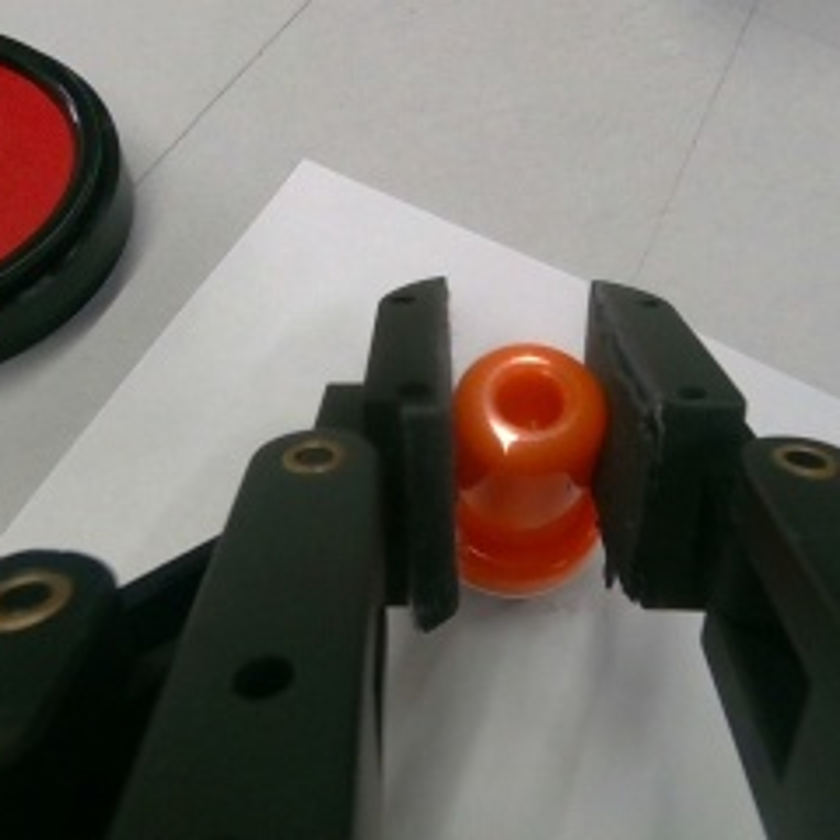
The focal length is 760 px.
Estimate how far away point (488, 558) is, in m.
0.10
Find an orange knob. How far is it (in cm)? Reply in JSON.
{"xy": [530, 397], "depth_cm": 9.7}
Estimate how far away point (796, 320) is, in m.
0.14
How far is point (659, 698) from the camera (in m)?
0.11
